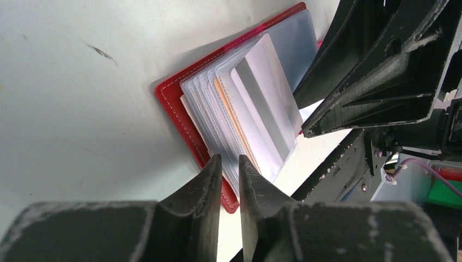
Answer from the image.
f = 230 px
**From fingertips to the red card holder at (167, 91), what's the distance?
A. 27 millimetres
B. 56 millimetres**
B

